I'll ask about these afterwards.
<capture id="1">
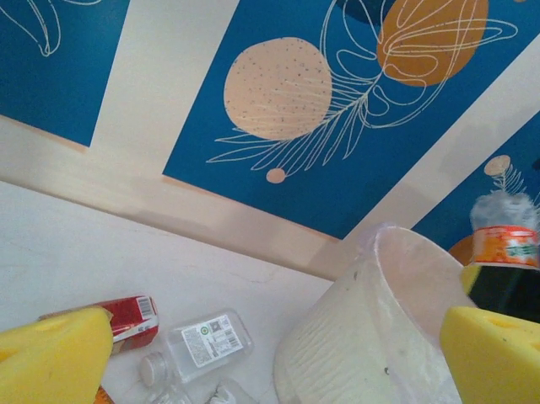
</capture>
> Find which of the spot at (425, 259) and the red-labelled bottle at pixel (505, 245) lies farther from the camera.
spot at (425, 259)
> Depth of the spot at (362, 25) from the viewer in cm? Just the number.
46.9
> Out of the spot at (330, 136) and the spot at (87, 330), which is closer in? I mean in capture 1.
spot at (87, 330)
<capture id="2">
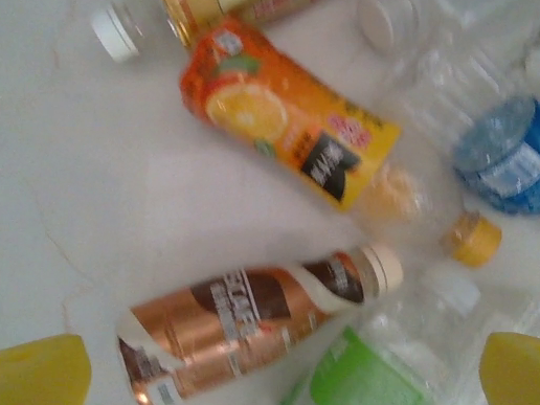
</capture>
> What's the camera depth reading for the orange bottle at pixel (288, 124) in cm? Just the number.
22.6
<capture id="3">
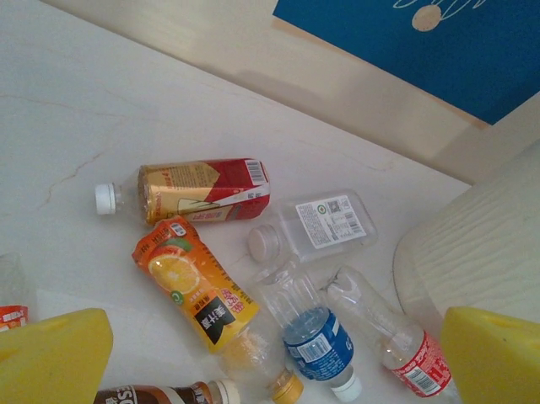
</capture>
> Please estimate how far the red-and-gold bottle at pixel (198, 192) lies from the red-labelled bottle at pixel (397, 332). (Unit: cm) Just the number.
26.7
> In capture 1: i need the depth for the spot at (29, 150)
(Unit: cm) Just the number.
54.5
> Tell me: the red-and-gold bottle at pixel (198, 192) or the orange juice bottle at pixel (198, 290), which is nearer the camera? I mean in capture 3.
orange juice bottle
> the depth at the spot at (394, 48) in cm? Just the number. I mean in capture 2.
26.1
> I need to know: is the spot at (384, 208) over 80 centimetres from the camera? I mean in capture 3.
No
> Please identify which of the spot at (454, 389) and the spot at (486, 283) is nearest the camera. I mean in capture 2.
spot at (454, 389)
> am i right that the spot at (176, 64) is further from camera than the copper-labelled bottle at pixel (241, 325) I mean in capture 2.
Yes
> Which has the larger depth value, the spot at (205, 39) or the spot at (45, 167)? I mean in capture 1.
spot at (45, 167)
